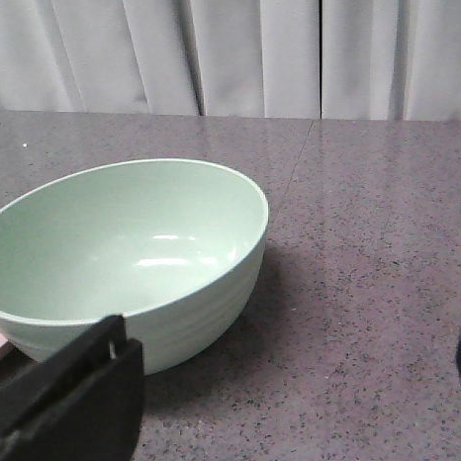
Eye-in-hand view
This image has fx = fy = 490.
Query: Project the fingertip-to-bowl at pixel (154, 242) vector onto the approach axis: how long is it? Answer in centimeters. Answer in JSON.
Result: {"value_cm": 29.1}
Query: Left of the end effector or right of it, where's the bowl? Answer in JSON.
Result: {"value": "left"}
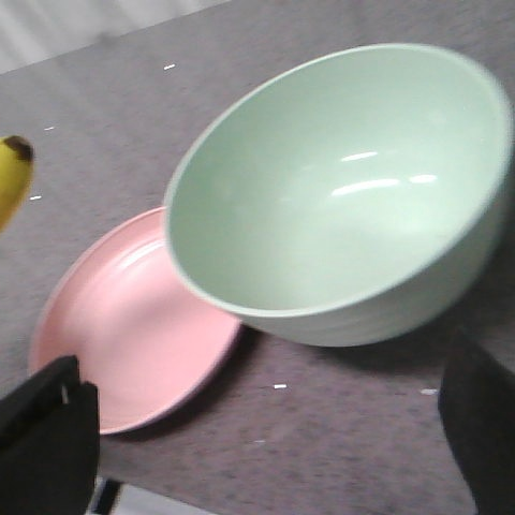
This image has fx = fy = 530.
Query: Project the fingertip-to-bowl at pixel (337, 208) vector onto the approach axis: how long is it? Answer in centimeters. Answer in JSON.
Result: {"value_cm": 26.2}
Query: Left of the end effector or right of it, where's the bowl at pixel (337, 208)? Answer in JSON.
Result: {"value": "right"}
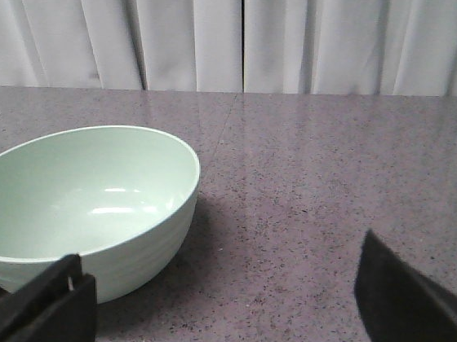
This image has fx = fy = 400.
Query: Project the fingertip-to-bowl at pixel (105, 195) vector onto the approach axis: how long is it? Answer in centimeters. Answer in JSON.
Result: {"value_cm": 29.1}
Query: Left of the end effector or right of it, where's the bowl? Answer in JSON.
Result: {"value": "left"}
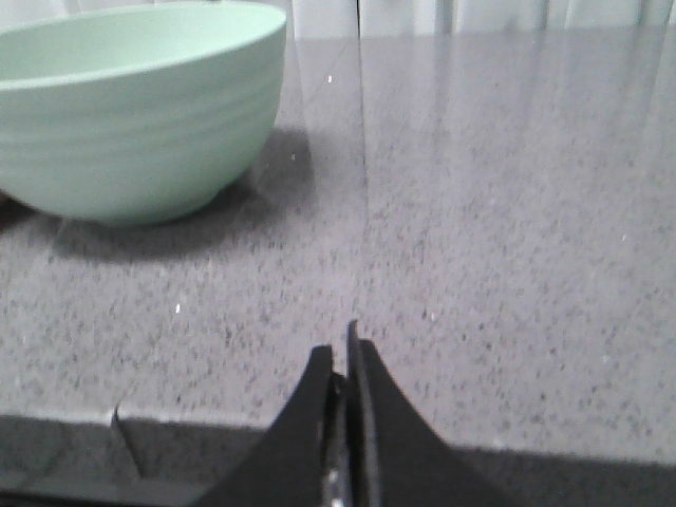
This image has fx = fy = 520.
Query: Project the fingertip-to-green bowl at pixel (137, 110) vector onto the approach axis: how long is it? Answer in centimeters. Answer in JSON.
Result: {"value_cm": 13.0}
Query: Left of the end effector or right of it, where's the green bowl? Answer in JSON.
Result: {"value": "left"}
